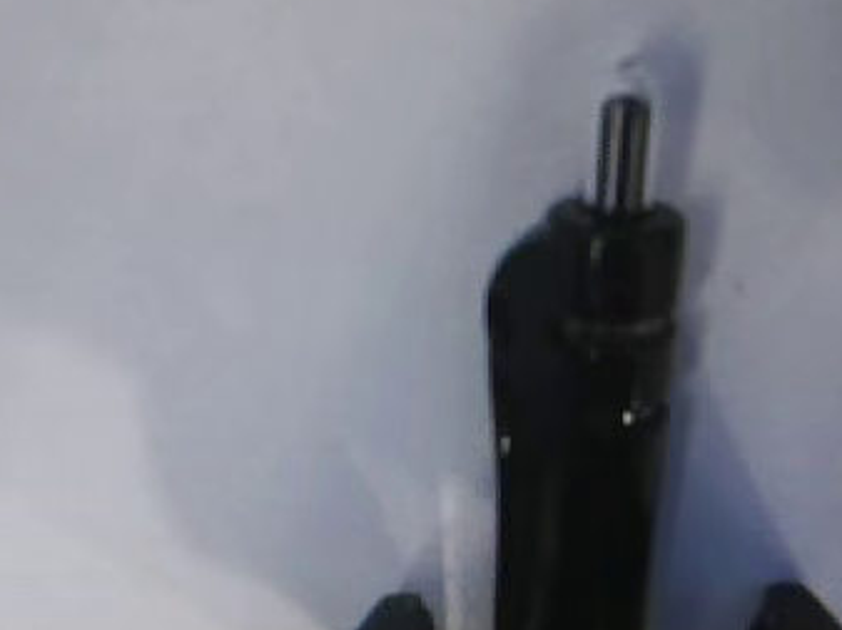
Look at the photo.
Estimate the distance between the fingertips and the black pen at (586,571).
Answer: 1.6 cm
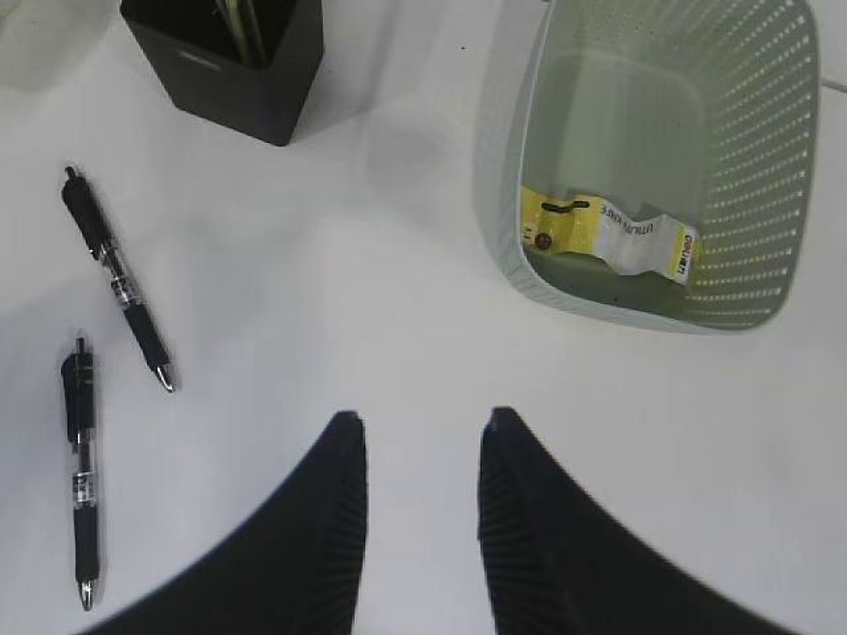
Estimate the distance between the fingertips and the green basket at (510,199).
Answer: 24.5 cm
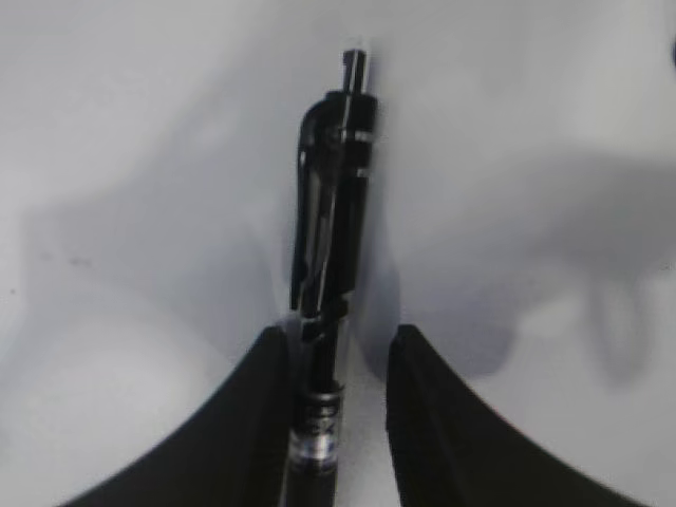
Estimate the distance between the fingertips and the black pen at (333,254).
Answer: 2.3 cm
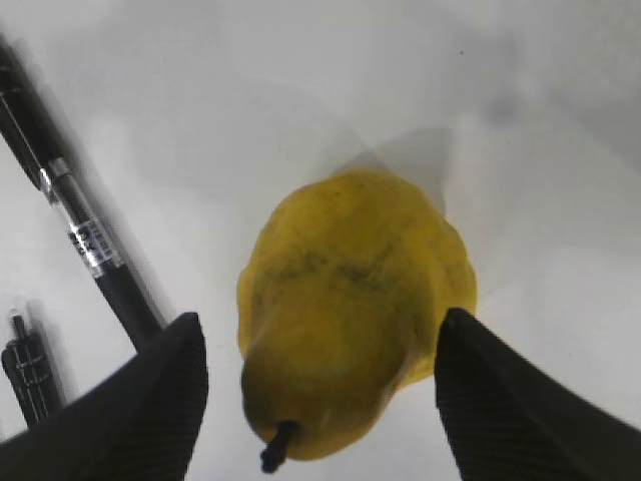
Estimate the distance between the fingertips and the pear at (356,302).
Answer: 1.4 cm
